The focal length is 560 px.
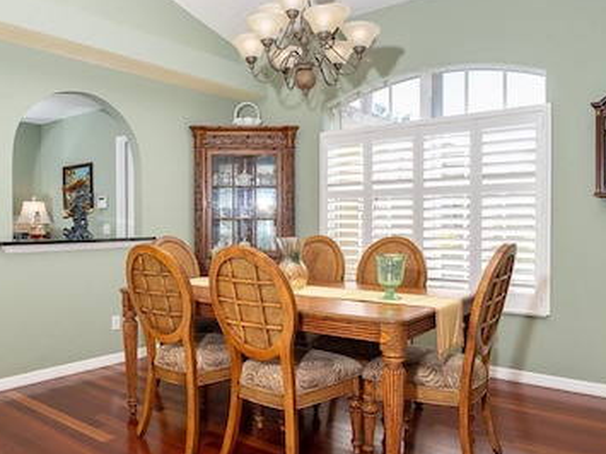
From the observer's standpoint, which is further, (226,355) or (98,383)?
(98,383)

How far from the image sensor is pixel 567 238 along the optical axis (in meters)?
3.86

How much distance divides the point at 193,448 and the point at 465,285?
2.41 meters

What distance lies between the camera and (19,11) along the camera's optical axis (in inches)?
141

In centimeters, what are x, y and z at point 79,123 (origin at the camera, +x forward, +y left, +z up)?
(737, 302, 139)

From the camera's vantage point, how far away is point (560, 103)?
3866 mm

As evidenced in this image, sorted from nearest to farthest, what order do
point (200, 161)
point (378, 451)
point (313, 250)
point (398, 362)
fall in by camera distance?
point (398, 362)
point (378, 451)
point (313, 250)
point (200, 161)

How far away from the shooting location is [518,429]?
3148 mm

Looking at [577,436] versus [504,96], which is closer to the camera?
[577,436]

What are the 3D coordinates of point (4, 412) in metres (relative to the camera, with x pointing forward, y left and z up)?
(3.34, 1.85, -1.15)

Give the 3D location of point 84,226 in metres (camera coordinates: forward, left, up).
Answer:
(5.11, 2.05, 0.01)

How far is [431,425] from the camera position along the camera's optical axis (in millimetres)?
3195

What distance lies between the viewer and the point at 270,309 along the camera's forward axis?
2.37 m

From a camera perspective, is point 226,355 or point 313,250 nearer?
point 226,355

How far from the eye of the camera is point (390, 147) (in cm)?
467

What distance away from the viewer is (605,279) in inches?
147

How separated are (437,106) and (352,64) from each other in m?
0.77

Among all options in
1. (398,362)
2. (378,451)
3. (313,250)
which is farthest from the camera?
(313,250)

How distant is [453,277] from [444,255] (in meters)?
0.18

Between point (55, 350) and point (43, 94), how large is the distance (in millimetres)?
1927

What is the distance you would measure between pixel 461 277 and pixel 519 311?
0.46m

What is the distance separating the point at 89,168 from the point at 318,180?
363 cm

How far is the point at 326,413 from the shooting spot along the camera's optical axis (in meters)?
3.38
